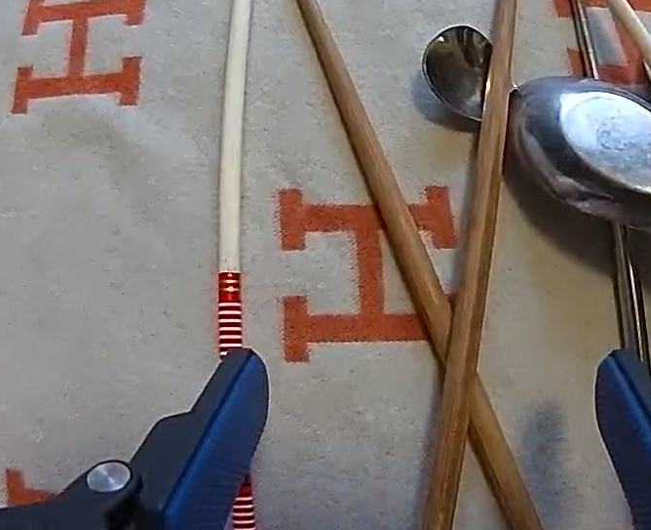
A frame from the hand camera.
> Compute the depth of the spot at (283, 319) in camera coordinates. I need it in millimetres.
153 mm
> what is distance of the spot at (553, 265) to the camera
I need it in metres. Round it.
0.15 m
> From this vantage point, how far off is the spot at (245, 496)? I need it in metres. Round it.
0.14 m
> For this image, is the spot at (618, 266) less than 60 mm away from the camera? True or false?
False
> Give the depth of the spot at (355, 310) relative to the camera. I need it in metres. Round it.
0.15 m
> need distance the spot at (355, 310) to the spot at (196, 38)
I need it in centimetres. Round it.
9 cm
